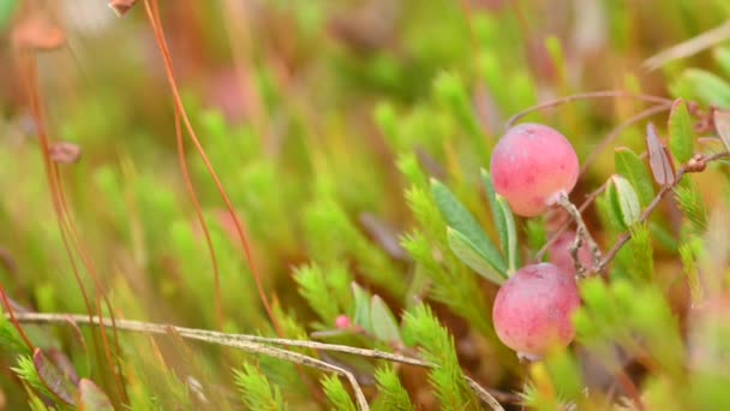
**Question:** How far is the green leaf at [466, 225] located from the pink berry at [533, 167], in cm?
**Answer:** The distance separating the green leaf at [466, 225] and the pink berry at [533, 167] is roughly 1.4 cm.

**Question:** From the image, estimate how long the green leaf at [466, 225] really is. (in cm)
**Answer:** The true length of the green leaf at [466, 225], not its pixel size, is 1.4 cm.

